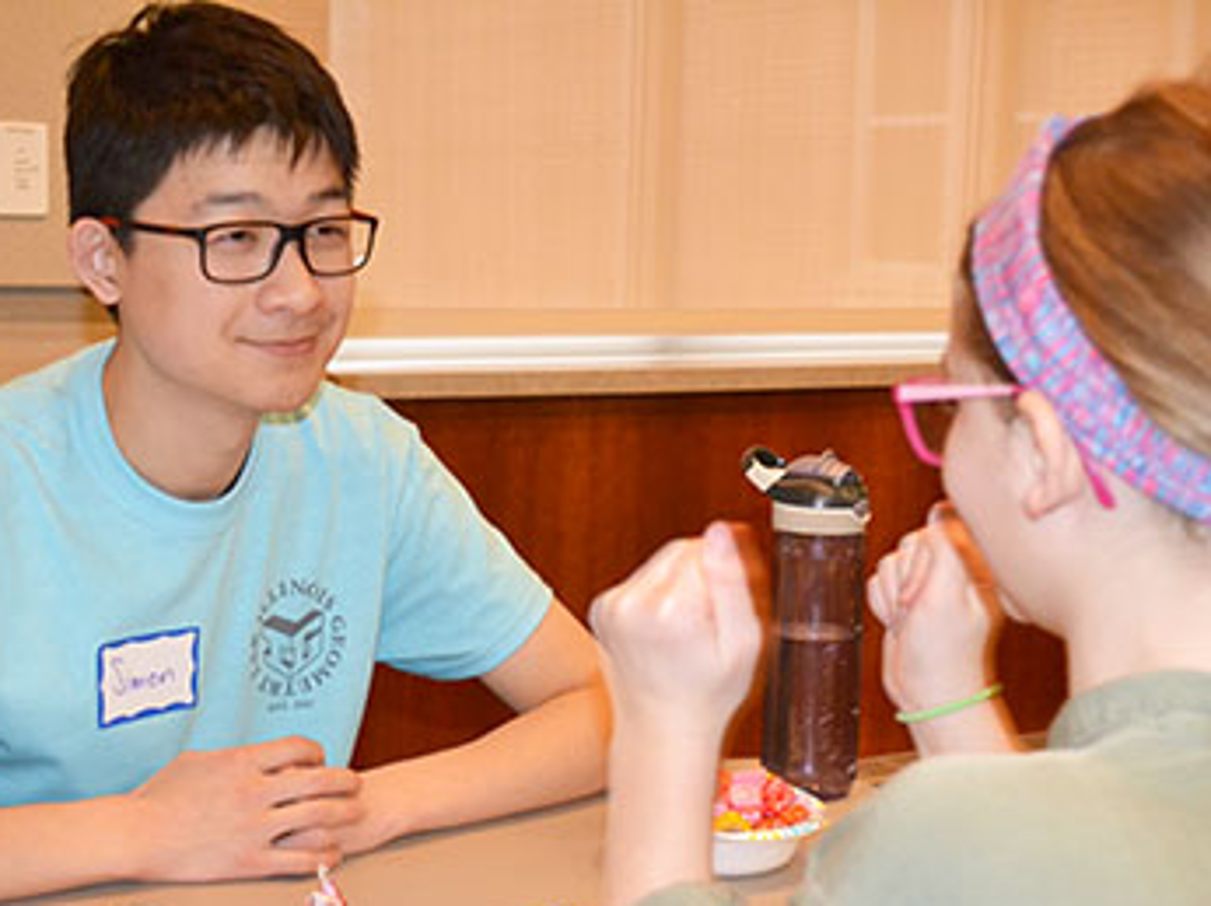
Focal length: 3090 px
<question>I'm curious how long the black water bottle is. Give it in m.</question>
<answer>~0.24m</answer>
<question>how long the water bottle lid in real life
Give it in m.</question>
<answer>~0.09m</answer>
<question>Say which is nearer to the lens: the pink eyeglasses or the black water bottle.</question>
<answer>the pink eyeglasses</answer>
<question>To pick up the black water bottle, how wide is it across (m)?</question>
<answer>~0.06m</answer>
<question>Depth estimate for the pink patterned headband, please. Give it in m.</question>
<answer>~1.33m</answer>
<question>Estimate depth: the water bottle lid. Give it in m.</question>
<answer>~2.18m</answer>
